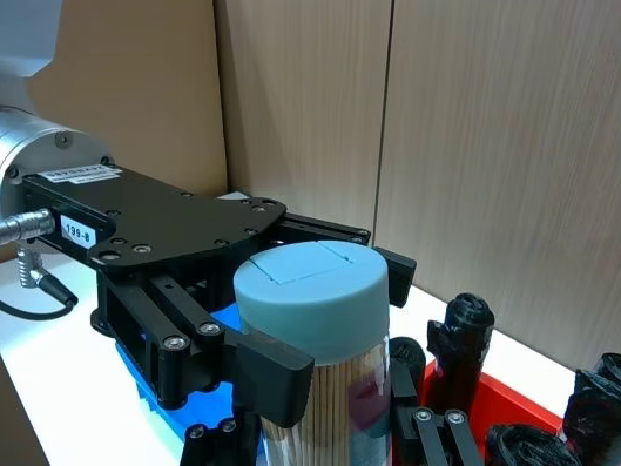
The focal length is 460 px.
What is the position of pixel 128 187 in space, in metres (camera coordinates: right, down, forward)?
(-0.073, -0.018, 0.186)

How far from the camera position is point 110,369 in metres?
0.539

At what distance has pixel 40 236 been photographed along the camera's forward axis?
18.2cm

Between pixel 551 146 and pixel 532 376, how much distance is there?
26.7 cm

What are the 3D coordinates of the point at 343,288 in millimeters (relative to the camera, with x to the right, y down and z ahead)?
(9, 15, 122)

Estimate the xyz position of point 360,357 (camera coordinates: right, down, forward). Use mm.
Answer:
(14, 34, 126)

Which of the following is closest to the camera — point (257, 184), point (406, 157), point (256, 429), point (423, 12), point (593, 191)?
point (256, 429)

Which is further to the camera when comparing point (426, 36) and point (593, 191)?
point (426, 36)

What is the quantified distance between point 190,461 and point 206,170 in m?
0.861

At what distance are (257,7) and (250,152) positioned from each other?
0.260 metres

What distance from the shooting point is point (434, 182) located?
2.004 ft

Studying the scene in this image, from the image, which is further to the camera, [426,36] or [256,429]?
[426,36]

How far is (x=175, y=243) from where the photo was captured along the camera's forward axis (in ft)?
0.479

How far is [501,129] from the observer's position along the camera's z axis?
1.705 feet

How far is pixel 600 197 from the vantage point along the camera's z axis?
1.518 ft

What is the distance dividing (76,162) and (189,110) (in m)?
0.712

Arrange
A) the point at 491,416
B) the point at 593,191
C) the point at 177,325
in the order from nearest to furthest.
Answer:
the point at 177,325 < the point at 491,416 < the point at 593,191

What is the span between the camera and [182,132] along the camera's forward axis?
0.882 m

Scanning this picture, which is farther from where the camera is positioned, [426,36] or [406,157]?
[406,157]

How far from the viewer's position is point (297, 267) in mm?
136

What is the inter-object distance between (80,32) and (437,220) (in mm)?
601

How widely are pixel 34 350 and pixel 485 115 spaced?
61.1 cm

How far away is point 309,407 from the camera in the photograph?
0.422 feet
